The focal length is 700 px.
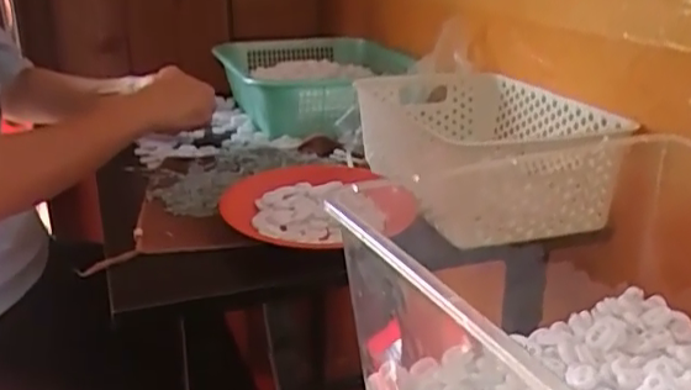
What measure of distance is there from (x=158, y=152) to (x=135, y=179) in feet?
0.21

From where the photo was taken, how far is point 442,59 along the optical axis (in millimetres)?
1011

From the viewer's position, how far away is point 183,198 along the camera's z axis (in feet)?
2.48

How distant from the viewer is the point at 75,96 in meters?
0.95

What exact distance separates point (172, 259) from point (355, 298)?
0.29m

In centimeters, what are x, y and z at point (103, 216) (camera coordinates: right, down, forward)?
(-33.9, 3.0, 97.8)

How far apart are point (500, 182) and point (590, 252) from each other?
0.368 feet

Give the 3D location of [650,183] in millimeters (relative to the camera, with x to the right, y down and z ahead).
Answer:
(246, -9, 564)

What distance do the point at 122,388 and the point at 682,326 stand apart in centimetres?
53.0

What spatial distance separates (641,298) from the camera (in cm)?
54.2

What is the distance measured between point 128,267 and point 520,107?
547mm

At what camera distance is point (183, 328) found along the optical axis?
1.925 ft

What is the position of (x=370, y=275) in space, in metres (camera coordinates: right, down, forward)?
(0.014, 0.044, 0.382)

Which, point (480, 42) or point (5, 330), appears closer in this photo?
point (5, 330)

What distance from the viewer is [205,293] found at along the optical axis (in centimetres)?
58.4

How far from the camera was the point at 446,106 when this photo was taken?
94.9 cm

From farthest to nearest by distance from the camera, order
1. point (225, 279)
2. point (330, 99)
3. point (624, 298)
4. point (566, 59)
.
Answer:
point (330, 99) > point (566, 59) > point (225, 279) > point (624, 298)

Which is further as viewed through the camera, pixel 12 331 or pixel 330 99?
pixel 330 99

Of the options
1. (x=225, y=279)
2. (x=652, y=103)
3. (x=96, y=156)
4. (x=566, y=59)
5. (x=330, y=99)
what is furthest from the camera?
(x=330, y=99)

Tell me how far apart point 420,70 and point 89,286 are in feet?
1.74

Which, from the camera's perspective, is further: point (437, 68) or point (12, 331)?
point (437, 68)

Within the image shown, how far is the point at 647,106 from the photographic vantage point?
67.0 centimetres

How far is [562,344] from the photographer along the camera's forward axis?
0.48 meters
